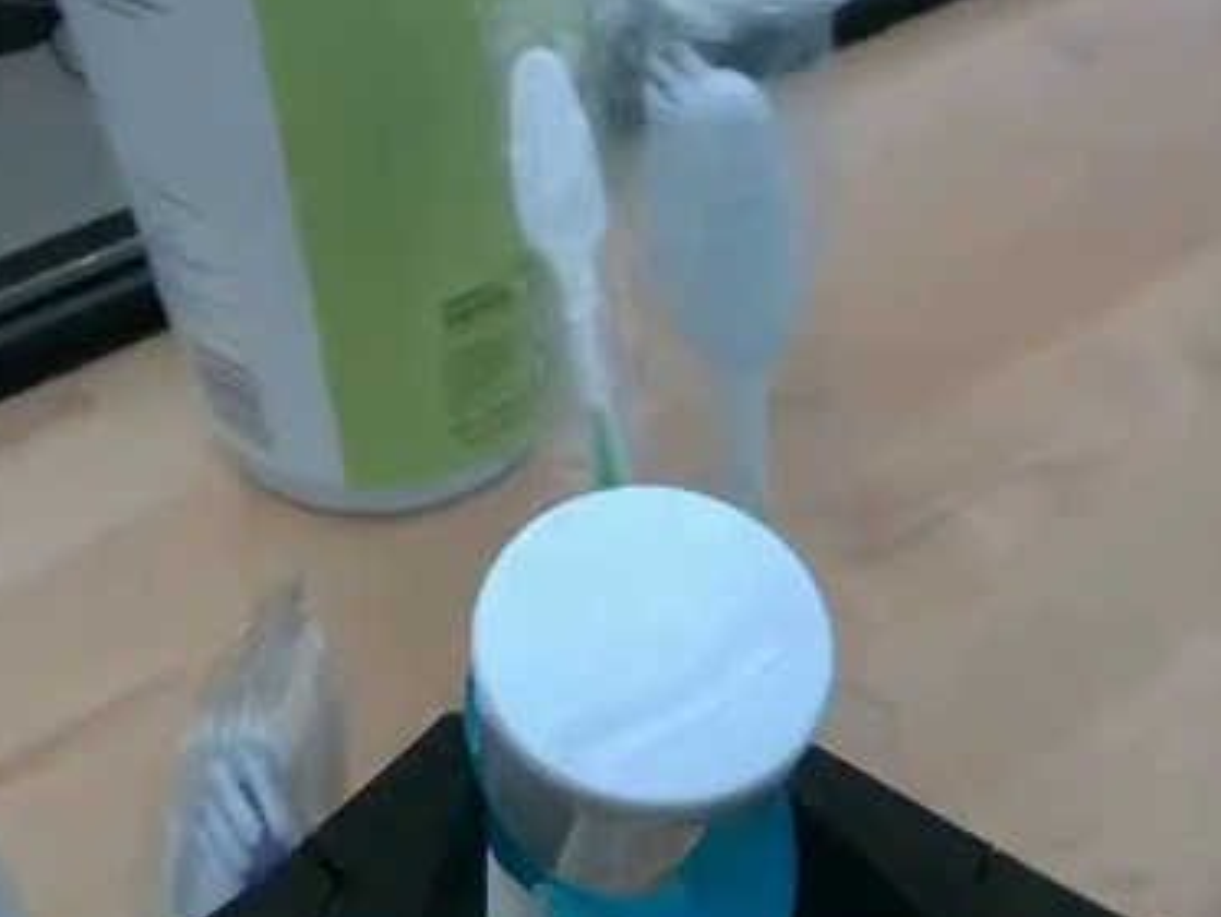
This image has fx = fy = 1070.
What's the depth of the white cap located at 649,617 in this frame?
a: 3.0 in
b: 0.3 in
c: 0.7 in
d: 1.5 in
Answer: a
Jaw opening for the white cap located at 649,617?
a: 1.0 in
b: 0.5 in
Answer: a
